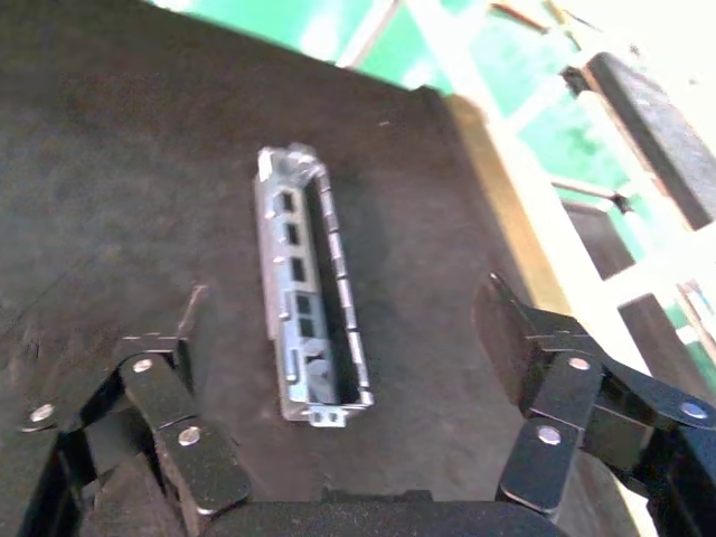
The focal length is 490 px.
Tell me the distance from the viewpoint to the point at column 152, row 250. A rough figure will do. Say it as you would aloud. -> Twenty centimetres.
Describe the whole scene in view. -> A long, narrow silver metal part with a row of square openings lies on a dark, worn surface between two black gripper fingers. Beyond the edge of the surface, a pale frame and a bright green floor are visible. The background on the right is brightly lit and washed out.
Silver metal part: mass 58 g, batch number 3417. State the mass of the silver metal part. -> The silver metal part has a mass of 58 g.
is the point at column 264, row 220 further away than 50 centimetres from cam -> No.
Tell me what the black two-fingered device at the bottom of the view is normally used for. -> Gripping and picking up objects.
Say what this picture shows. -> A black robotic gripper is positioned over a dark surface with a slotted silver metal part lying on it.
Say which is more distant from the camera: the point @ column 10, row 200 or the point at column 125, row 194. -> The point at column 125, row 194.
Need the farther of the point at column 212, row 37 and the point at column 18, row 245 from the camera. -> The point at column 212, row 37.
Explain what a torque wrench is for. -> A torque wrench is used to tighten a fastener to a specific torque.
